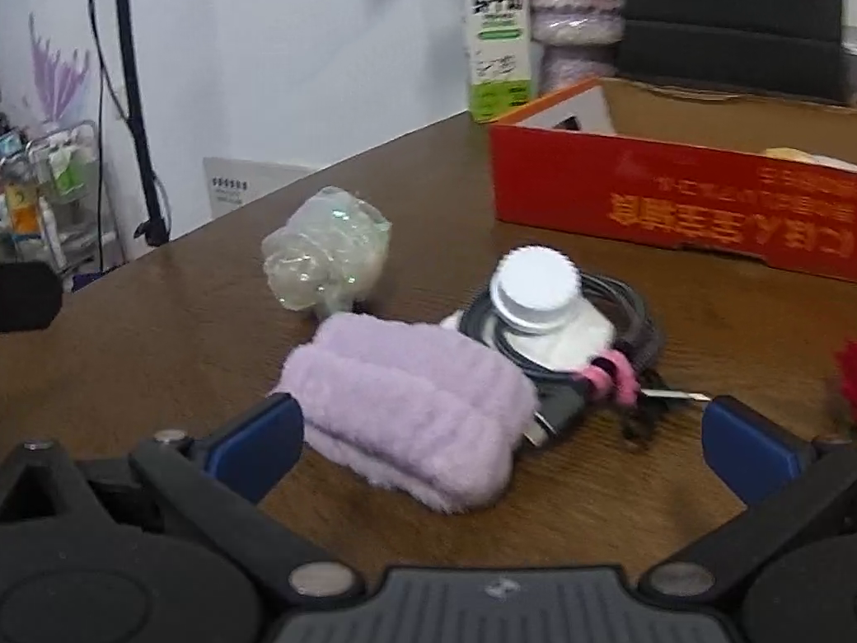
> Which way, left or right, should the fluffy purple cloth at pixel 422,410 be dragged across the image to reach the red cardboard box at pixel 606,157? Answer in JSON.
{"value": "right"}
> width of the fluffy purple cloth at pixel 422,410 more than 3 centimeters? Answer in JSON.
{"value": true}
> Depth relative to the camera, the red cardboard box at pixel 606,157 vs the fluffy purple cloth at pixel 422,410: closer or farther? Answer in JSON.
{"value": "farther"}
> If the robot picked up the red cardboard box at pixel 606,157, which way would it have to carry it in the image to reach the fluffy purple cloth at pixel 422,410, down or up? Answer in JSON.
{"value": "down"}
